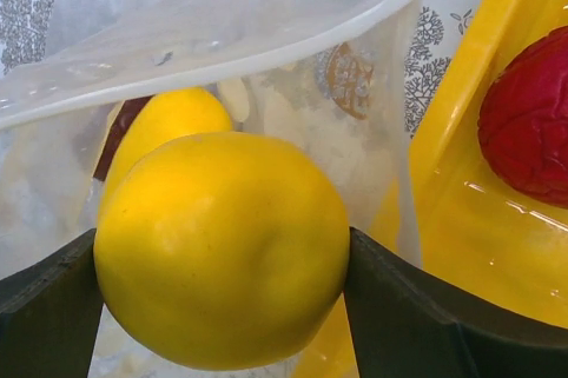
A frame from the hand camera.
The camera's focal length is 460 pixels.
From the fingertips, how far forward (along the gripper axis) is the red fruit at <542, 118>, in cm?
about 2.7 cm
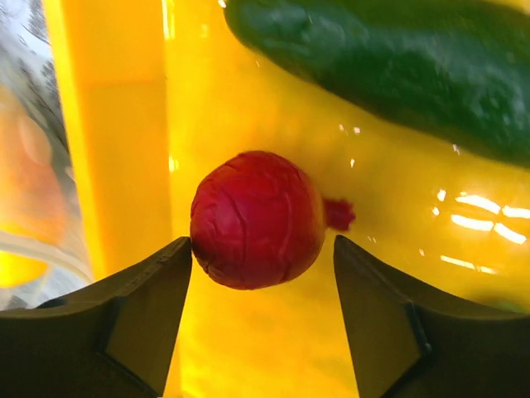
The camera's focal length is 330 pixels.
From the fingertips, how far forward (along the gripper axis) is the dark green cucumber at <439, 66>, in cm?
about 1.8 cm
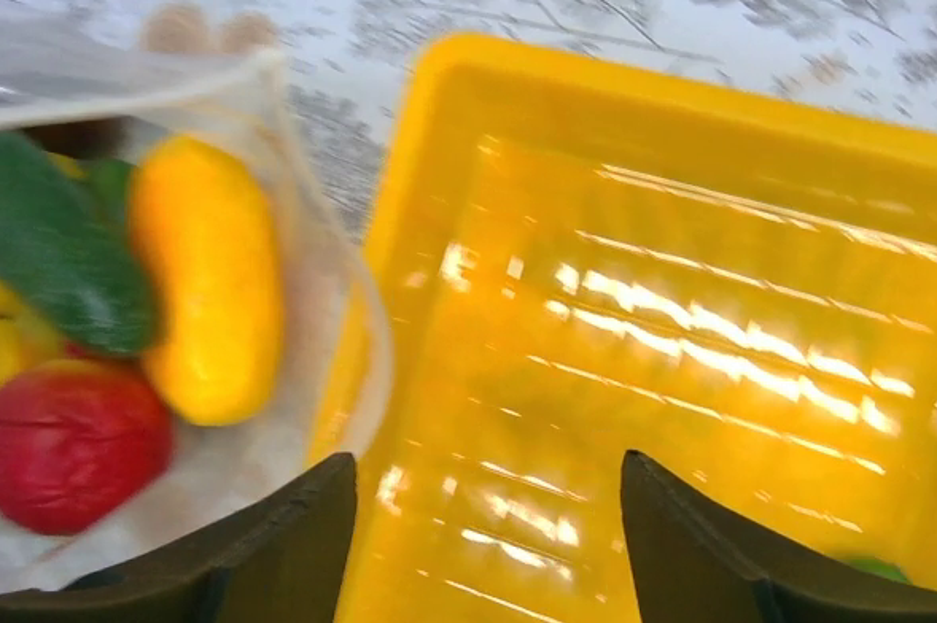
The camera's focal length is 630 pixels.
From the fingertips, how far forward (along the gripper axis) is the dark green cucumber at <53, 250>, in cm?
about 8.3 cm
